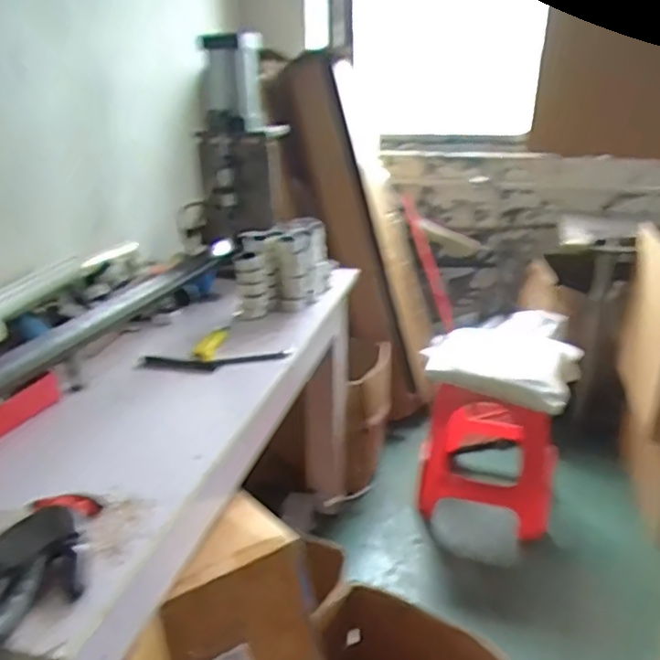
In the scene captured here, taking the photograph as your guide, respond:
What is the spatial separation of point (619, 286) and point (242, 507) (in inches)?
75.18

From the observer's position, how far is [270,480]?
174.1 centimetres

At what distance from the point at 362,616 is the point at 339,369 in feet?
2.395

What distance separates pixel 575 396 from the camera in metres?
2.446

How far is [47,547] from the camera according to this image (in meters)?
0.635

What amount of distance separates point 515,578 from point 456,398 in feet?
1.758

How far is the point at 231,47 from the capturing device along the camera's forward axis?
5.166 ft

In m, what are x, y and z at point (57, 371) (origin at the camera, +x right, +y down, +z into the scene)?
(-0.451, 0.069, 1.024)

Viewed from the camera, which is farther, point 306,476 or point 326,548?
point 306,476

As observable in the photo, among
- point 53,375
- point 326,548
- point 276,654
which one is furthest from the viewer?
point 326,548

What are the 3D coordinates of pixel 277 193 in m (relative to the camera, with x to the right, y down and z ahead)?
(-0.146, -0.379, 1.718)

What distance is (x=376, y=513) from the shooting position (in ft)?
6.729

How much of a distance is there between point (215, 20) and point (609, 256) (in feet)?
5.600

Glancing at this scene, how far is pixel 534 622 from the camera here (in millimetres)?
1680

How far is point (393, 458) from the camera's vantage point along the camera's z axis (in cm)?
232.5

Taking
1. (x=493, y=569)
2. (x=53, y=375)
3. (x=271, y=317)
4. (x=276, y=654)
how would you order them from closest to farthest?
(x=276, y=654)
(x=53, y=375)
(x=271, y=317)
(x=493, y=569)

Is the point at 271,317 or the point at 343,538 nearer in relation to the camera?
the point at 271,317

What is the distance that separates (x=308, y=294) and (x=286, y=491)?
64.5cm

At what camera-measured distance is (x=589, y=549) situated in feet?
5.772

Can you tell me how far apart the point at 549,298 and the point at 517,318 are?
14.9cm

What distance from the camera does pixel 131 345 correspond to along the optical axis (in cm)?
128.4

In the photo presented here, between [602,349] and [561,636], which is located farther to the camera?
[602,349]

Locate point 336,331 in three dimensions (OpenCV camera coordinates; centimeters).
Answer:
(1.9, 0.4, 170.3)
